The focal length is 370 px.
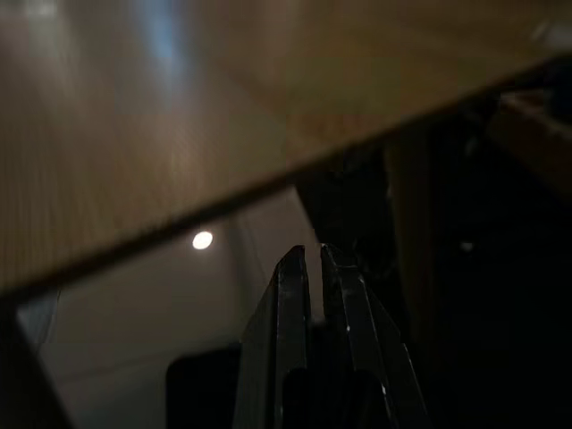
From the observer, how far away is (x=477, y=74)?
0.235 m

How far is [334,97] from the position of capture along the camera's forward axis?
0.226 metres

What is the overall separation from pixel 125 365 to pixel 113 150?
0.843 metres

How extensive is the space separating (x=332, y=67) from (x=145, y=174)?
0.489ft

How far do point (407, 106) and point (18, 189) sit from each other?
0.690ft

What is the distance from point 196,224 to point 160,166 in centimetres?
4.1

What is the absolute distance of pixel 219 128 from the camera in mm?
211

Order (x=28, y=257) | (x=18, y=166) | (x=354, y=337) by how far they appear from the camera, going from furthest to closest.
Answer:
(x=18, y=166), (x=28, y=257), (x=354, y=337)

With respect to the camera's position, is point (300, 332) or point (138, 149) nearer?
point (300, 332)

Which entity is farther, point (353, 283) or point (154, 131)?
point (154, 131)

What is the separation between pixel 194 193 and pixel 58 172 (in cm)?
7.7

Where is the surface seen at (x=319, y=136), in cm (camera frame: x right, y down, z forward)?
(1.6, -3.8, 19.9)

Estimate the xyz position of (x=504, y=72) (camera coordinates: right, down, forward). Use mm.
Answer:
(137, -85, 235)

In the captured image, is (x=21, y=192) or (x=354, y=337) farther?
(x=21, y=192)

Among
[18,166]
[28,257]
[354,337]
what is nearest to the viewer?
[354,337]

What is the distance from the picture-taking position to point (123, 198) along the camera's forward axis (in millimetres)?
170

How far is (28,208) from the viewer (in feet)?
0.552

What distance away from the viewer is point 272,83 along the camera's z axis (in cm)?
24.5

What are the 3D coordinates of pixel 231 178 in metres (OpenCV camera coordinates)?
(-0.028, -0.014, 0.178)

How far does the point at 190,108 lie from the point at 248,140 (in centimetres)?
5.4

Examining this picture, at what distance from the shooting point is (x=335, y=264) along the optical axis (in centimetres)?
8.8

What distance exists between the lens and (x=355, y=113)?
0.696 feet

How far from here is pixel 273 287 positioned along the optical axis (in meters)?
0.087
